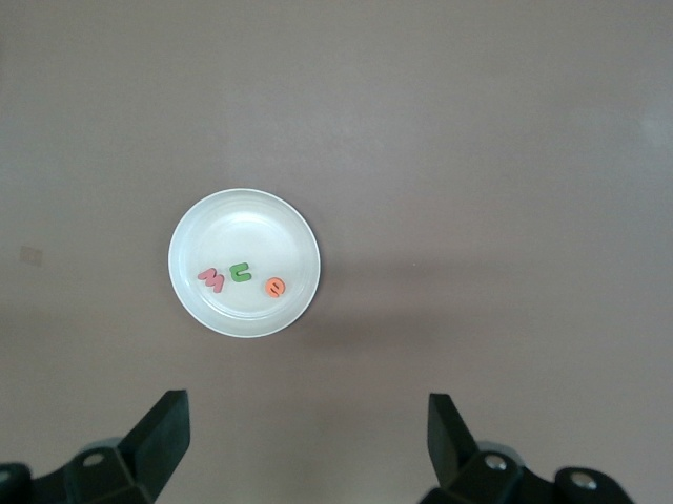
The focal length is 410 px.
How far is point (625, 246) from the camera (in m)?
0.547
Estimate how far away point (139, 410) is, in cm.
58.8
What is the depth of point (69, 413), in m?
0.590
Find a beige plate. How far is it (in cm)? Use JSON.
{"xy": [248, 216], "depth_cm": 54.2}
